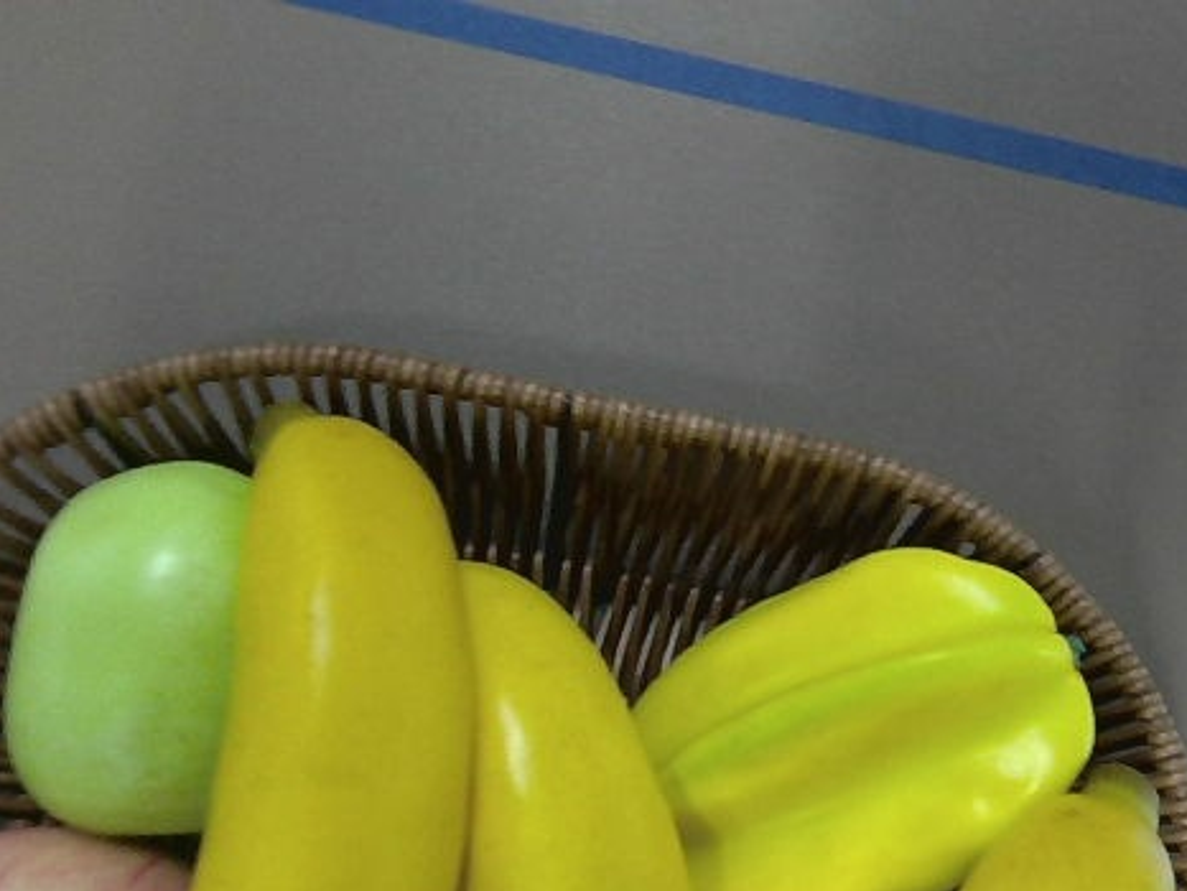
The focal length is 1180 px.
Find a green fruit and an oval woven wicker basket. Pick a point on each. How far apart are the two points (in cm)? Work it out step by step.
Green fruit: pixel (120, 647), depth: about 21.2 cm
Oval woven wicker basket: pixel (658, 520), depth: about 26.7 cm
Gap across the image: about 9.7 cm
Depth gap = 26.7 - 21.2 = 5.5 cm
Total distance = sqrt(gap across the image^2 + depth gap^2) = sqrt(9.7^2 + 5.5^2) = 11.2 cm
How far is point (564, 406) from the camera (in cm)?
24.7
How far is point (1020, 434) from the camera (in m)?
0.30
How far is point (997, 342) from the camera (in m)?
0.30
